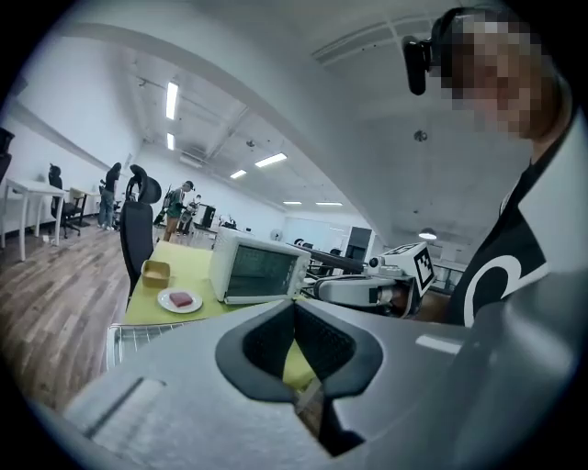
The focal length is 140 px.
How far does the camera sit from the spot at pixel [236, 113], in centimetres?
Approximately 235.1 centimetres
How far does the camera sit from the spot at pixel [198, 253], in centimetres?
Approximately 91.1 centimetres
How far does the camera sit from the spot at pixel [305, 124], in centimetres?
Approximately 123.7 centimetres
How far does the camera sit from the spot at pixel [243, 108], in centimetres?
Approximately 221.6 centimetres
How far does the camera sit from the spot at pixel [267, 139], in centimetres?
Approximately 312.3 centimetres
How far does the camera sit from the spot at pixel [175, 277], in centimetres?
Approximately 48.3 centimetres
